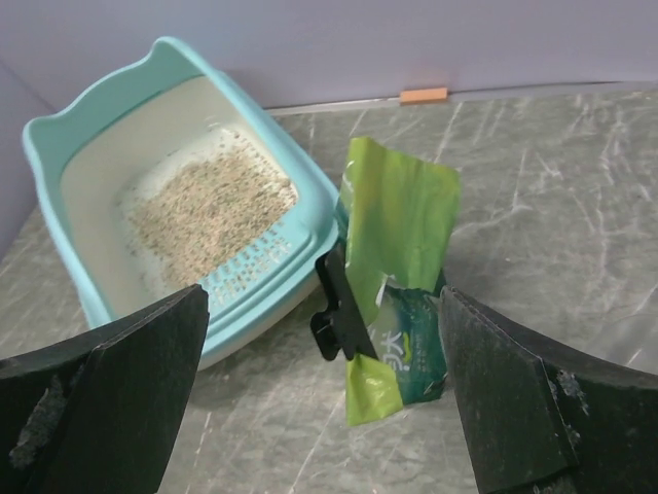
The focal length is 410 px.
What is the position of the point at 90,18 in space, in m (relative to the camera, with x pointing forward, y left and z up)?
(0.642, 0.395, 0.364)

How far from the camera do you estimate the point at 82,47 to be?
0.70 m

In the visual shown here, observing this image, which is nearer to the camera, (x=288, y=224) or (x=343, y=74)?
(x=288, y=224)

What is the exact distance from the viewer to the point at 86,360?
81 millimetres

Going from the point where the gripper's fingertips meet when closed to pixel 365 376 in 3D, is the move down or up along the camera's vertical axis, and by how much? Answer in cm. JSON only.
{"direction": "down", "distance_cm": 7.4}

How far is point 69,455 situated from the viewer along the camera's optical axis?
0.07 meters

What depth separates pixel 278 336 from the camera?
1.654 ft

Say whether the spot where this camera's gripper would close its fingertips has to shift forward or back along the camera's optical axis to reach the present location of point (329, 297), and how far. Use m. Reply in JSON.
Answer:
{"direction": "forward", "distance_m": 0.133}

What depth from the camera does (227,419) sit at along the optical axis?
468 millimetres

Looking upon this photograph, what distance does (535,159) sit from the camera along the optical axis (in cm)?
53.5

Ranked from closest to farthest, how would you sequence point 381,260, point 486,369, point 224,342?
point 486,369 < point 381,260 < point 224,342

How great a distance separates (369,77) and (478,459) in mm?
640

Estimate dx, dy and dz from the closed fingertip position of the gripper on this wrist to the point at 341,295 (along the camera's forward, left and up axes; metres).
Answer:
(0.133, -0.009, -0.017)

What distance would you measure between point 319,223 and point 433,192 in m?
0.13

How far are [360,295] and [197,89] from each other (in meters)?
0.54

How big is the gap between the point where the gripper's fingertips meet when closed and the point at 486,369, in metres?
0.07

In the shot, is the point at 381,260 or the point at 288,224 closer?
the point at 381,260

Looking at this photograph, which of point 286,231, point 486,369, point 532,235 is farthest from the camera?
point 532,235

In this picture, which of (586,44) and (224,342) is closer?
(224,342)

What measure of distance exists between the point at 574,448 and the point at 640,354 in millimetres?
426

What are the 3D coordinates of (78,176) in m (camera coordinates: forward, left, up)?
(0.635, 0.410, 0.108)

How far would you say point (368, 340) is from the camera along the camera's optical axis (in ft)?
0.99

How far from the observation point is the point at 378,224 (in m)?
0.33

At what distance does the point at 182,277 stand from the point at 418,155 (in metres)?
0.39

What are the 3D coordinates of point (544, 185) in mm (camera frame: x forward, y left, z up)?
(512, -265, 75)

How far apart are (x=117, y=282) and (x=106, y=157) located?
0.22m

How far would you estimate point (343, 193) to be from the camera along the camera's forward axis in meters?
0.38
